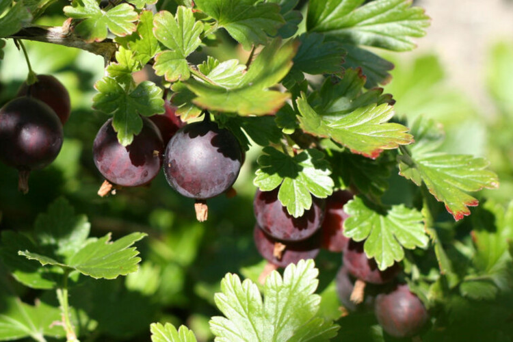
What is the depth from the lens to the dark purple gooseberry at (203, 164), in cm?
52.6
